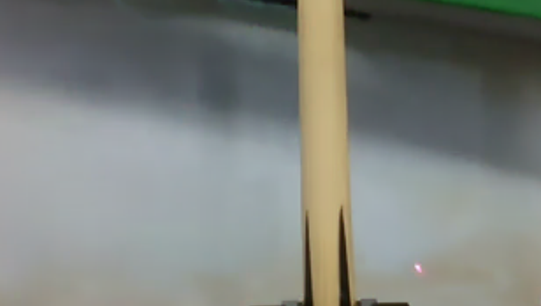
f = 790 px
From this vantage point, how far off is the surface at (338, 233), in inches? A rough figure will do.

Its depth is about 7 in.

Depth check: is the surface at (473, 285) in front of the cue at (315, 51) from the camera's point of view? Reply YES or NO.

NO

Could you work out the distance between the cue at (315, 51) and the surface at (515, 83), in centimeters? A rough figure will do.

Around 23 cm, point to point.

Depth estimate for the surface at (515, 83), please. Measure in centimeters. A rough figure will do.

Approximately 37 cm.

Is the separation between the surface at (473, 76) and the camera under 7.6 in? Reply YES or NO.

NO

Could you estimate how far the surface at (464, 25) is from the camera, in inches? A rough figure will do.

The camera is 12 in from the surface at (464, 25).

